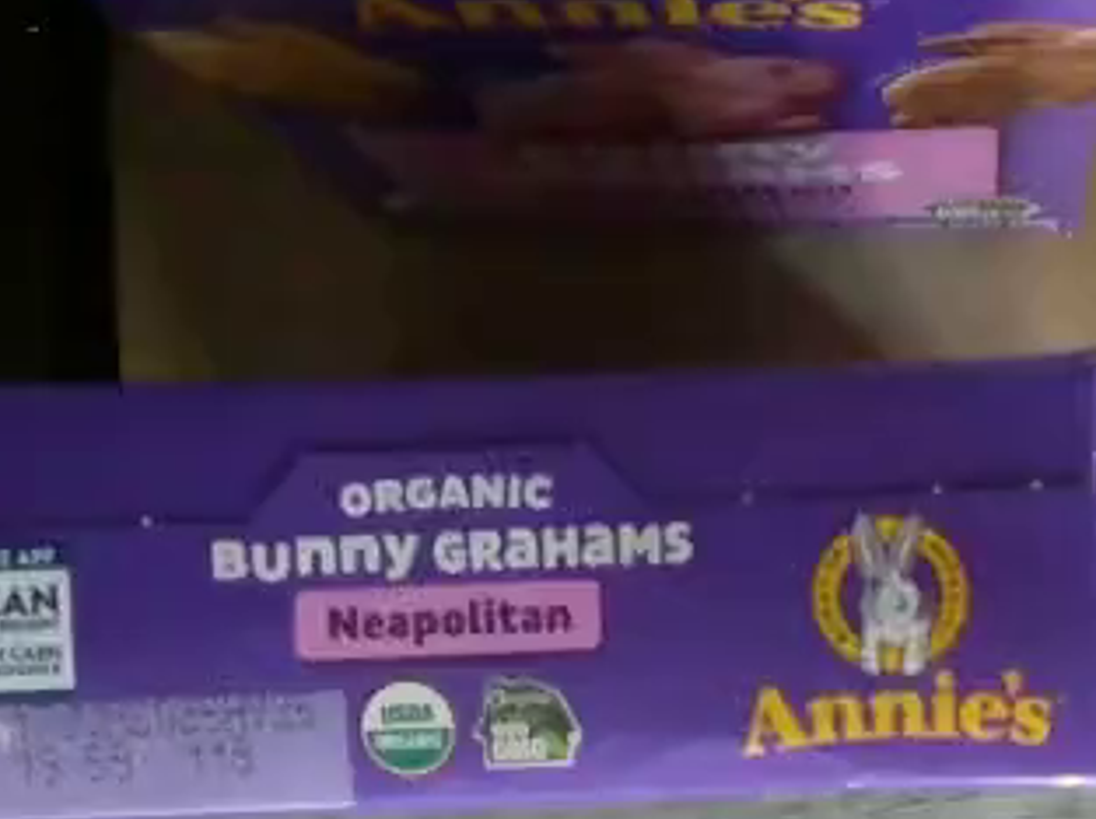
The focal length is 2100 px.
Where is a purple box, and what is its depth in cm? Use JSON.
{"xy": [653, 586], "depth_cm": 21.3}
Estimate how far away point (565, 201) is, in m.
0.382
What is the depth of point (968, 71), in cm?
30.0
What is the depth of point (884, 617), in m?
0.212
